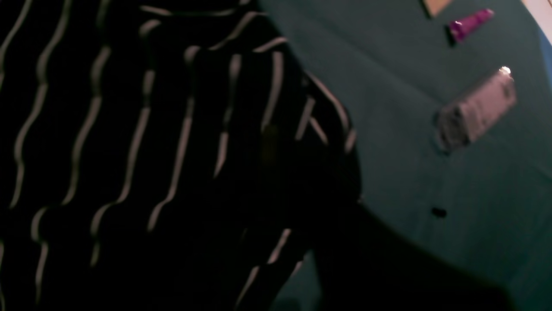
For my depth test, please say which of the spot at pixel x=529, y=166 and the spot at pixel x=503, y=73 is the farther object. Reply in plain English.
The farther one is the spot at pixel x=529, y=166.
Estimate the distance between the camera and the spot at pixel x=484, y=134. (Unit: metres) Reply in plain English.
Roughly 0.296 metres from the viewpoint.
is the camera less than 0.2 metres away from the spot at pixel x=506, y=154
no
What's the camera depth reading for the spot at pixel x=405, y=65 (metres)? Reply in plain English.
Its depth is about 0.241 metres.
